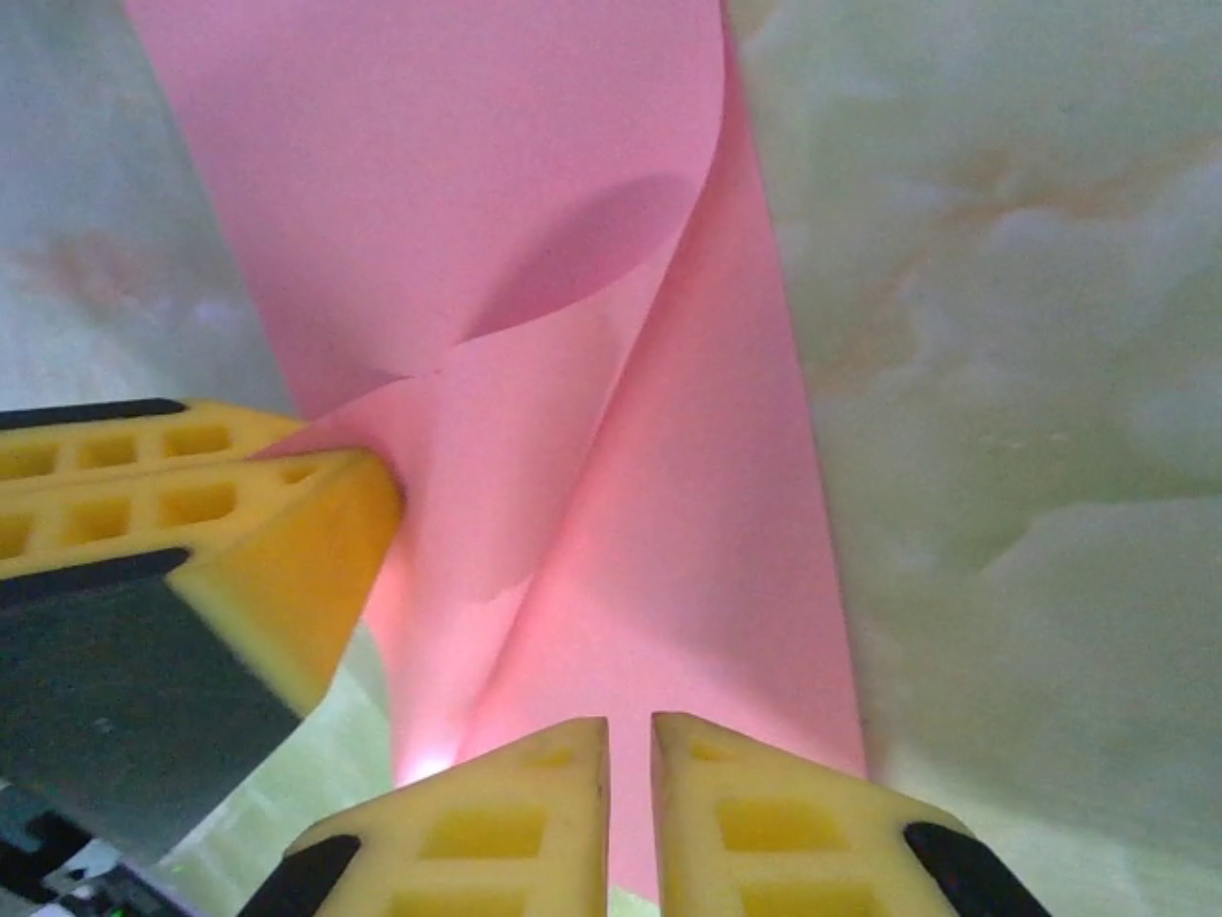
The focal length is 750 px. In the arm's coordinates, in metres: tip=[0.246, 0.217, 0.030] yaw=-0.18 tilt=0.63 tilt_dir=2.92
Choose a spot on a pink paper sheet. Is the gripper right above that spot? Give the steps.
Pink paper sheet: pixel (493, 214)
Going straight down, the gripper lands at: (703, 671)
Error right in the picture ≈ -0.032 m
Error up in the picture ≈ 0.062 m
Picture right, in the arm's axes = (cos(yaw), sin(yaw)) = (cos(-0.18), sin(-0.18)) = (0.984, -0.179)
Picture up, in the arm's axes = (-sin(yaw), cos(yaw)) = (0.179, 0.984)
Move = error right × picture right + error up × picture up = -0.032 × (0.984, -0.179) + 0.062 × (0.179, 0.984) = (-0.020, 0.067) m
Goal = tip + move = (0.246, 0.217) + (-0.020, 0.067) = (0.226, 0.284) m
Distance to move = √((-0.020)² + 0.067²) = 0.070 m
Lined up (within 0.02 m)? 0.070 ≥ 0.02, so no
